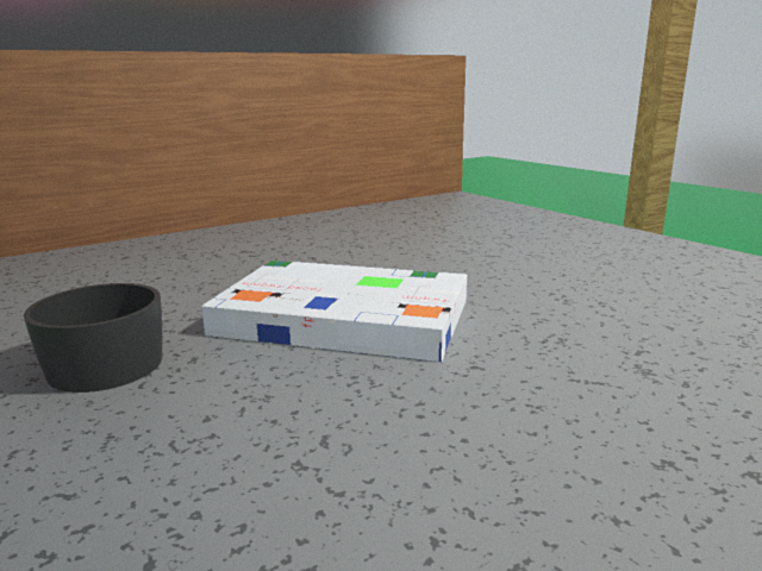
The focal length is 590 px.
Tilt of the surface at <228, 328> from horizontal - 90°
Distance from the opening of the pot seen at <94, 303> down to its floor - 5.8 centimetres
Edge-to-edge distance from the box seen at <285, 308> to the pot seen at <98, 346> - 4.4 centimetres
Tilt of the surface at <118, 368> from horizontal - 83°
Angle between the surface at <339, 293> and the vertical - 90°
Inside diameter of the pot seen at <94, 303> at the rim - 10.0 centimetres
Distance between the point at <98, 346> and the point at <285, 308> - 17.0 centimetres
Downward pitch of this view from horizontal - 19°
